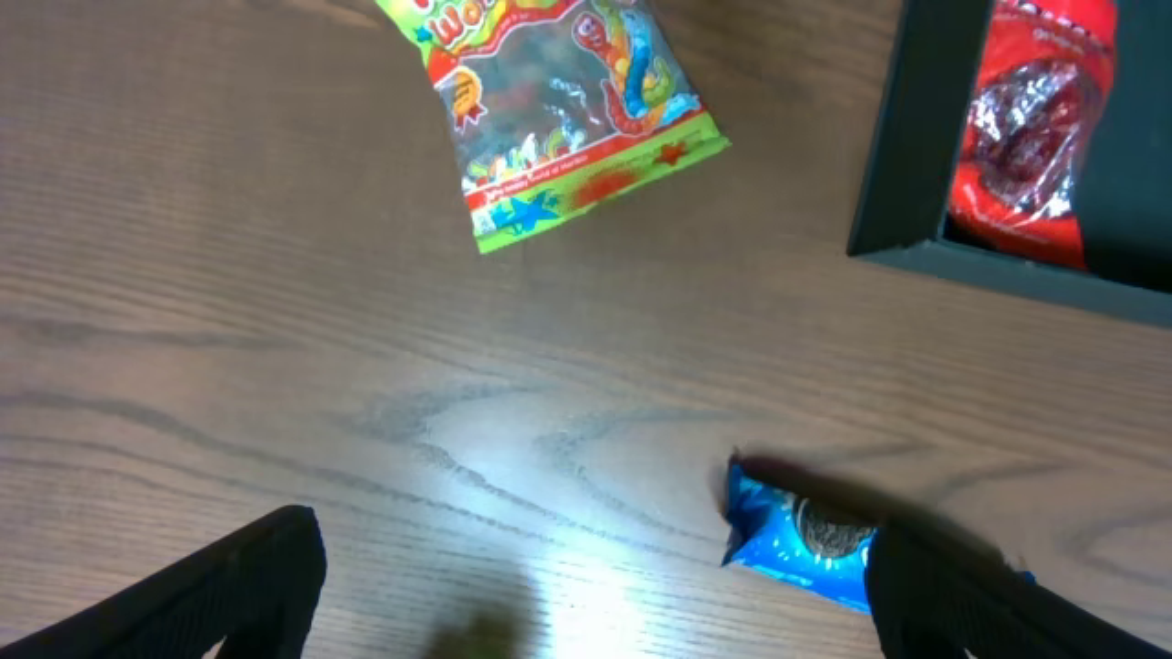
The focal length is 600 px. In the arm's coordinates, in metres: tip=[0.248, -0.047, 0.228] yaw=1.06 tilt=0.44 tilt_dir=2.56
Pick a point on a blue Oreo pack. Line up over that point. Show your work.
Blue Oreo pack: pixel (808, 550)
Where the gripper would land: (574, 382)
Gap right in the picture ≈ 0.118 m
Gap up in the picture ≈ -0.080 m
Picture right, in the arm's axes = (cos(yaw), sin(yaw)) = (cos(1.06), sin(1.06)) = (0.489, 0.872)
Picture up, in the arm's axes = (-sin(yaw), cos(yaw)) = (-0.872, 0.489)
Move = gap right × picture right + gap up × picture up = 0.118 × (0.489, 0.872) + (-0.080) × (-0.872, 0.489) = (0.127, 0.064) m
New position = tip + move = (0.248, -0.047) + (0.127, 0.064) = (0.375, 0.017) m
Length of the move = √(0.127² + 0.064²) = 0.142 m
Lined up already (within 0.02 m)? 0.142 ≥ 0.02, so no
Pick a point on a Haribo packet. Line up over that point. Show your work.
Haribo packet: pixel (579, 119)
Where the gripper would land: (574, 382)
Gap right in the picture ≈ 0.001 m
Gap up in the picture ≈ 0.136 m
Picture right, in the arm's axes = (cos(yaw), sin(yaw)) = (cos(1.06), sin(1.06)) = (0.489, 0.872)
Picture up, in the arm's axes = (-sin(yaw), cos(yaw)) = (-0.872, 0.489)
Move = gap right × picture right + gap up × picture up = 0.001 × (0.489, 0.872) + 0.136 × (-0.872, 0.489) = (-0.118, 0.067) m
New position = tip + move = (0.248, -0.047) + (-0.118, 0.067) = (0.130, 0.020) m
Length of the move = √((-0.118)² + 0.067²) = 0.136 m
Lined up already (within 0.02 m)? 0.136 ≥ 0.02, so no
